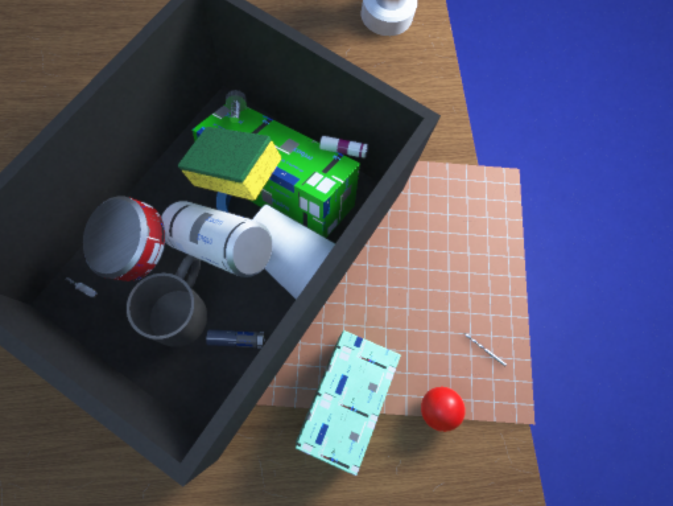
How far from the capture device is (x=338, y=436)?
0.472m

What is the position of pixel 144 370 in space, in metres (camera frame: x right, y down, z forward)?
(-0.222, 0.136, 0.536)

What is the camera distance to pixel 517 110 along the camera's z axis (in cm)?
177.4

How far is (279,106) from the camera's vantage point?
24.20 inches

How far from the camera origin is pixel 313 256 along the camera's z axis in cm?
48.1

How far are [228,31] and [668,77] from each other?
1.961m

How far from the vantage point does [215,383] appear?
53.8 cm

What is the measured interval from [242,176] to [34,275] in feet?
0.944

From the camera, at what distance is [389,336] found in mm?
574

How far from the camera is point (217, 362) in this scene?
0.545 meters

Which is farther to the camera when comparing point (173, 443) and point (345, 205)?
point (345, 205)

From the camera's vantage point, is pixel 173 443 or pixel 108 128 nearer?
pixel 173 443

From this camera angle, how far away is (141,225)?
0.458m

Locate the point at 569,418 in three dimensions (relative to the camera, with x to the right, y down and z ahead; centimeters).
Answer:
(70.1, 49.8, 146.0)

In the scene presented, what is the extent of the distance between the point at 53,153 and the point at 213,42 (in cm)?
24.1

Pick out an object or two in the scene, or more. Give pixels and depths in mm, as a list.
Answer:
- sponge [230,161]: 450 mm
- can [218,238]: 425 mm
- cup [292,250]: 480 mm
- mug [169,307]: 555 mm

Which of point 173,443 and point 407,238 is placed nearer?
point 173,443

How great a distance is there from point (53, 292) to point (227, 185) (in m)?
0.278
